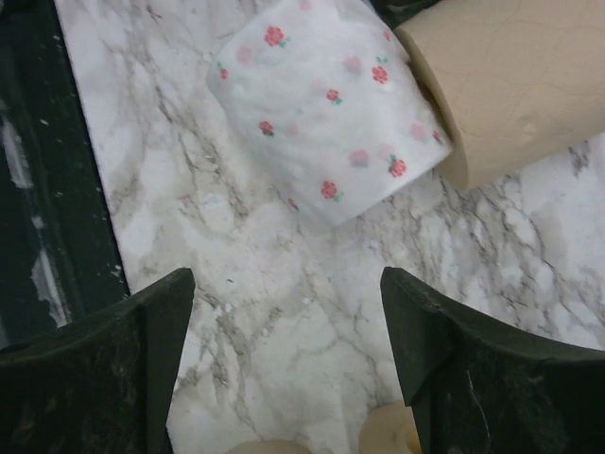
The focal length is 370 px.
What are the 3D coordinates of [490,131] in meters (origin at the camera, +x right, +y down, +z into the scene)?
(0.094, -0.049, 0.186)

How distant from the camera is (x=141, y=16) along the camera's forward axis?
0.29 metres

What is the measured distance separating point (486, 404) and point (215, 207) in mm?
266

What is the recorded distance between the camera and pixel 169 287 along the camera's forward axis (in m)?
0.12

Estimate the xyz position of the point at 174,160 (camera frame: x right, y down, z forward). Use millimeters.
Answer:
(-106, -56, 303)

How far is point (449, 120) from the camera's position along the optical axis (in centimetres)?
19.1

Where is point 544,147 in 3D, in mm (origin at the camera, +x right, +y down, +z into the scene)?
(128, -44, 197)

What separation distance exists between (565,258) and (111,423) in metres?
0.33

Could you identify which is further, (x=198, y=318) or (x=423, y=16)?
(x=198, y=318)

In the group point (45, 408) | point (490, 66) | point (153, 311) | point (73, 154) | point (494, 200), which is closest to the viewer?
point (45, 408)

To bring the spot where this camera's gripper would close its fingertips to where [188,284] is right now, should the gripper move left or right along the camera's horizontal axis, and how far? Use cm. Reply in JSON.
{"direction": "left", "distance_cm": 3.7}

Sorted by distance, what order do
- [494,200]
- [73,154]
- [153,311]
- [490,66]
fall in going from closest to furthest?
[153,311]
[490,66]
[494,200]
[73,154]

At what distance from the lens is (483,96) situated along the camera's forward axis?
0.593ft

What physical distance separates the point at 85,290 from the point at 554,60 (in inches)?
14.70

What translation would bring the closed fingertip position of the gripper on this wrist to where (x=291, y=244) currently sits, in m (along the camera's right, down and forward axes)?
(-0.004, -0.005, 0.157)

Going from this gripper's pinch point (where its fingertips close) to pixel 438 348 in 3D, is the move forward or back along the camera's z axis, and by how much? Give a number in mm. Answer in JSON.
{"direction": "back", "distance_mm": 60}

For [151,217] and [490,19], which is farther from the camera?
[151,217]

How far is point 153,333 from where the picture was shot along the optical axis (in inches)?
4.20

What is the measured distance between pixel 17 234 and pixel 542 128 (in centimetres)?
39.8

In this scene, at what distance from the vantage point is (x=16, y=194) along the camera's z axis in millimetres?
315

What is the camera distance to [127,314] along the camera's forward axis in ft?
0.31

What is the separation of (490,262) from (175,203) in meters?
0.26

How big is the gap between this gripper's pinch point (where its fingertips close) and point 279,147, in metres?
0.08

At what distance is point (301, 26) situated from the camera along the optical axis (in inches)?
7.11

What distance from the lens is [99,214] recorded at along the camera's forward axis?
0.32 m

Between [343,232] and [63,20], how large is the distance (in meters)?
0.28

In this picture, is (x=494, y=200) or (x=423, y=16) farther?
(x=494, y=200)
